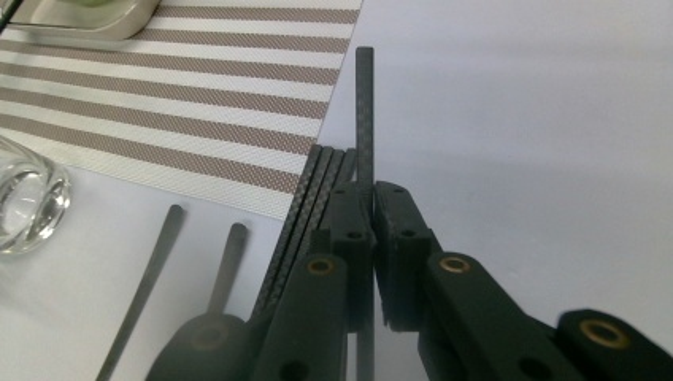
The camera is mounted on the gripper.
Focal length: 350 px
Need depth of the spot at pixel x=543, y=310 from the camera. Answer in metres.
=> 0.138
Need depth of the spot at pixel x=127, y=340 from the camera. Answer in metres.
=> 0.178
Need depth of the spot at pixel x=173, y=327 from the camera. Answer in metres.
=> 0.174
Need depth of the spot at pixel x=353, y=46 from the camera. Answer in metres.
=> 0.206
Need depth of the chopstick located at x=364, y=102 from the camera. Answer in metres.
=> 0.115
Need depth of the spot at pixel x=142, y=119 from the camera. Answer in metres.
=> 0.229
